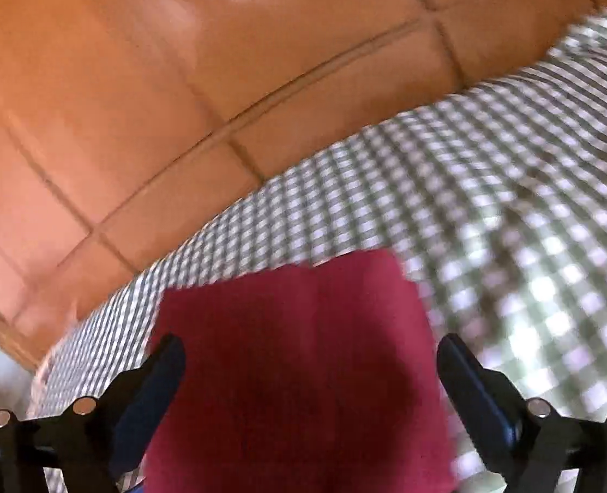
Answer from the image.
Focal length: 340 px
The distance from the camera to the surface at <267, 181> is 558 mm.
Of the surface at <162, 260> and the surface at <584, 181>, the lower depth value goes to the surface at <584, 181>.
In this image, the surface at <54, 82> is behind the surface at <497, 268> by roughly 206 mm.
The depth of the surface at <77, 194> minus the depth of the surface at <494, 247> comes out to 340 mm.
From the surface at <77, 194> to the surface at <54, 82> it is 242 mm.
